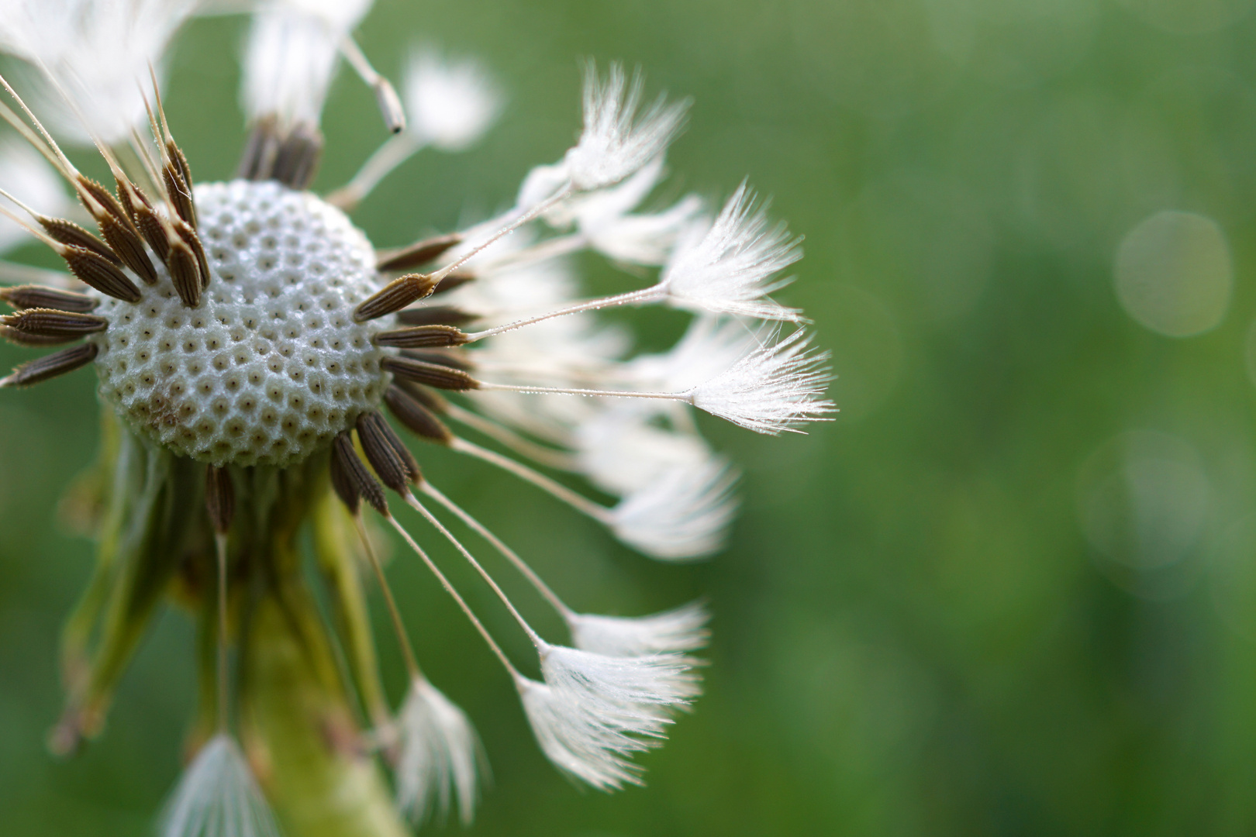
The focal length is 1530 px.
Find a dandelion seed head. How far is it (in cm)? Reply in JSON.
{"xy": [250, 334], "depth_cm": 5.7}
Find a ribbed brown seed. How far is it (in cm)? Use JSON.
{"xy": [429, 374], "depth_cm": 6.0}
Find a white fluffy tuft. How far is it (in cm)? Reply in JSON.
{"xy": [605, 709], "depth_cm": 5.9}
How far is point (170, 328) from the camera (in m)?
0.06
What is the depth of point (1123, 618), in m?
0.09
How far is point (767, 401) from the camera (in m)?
0.06
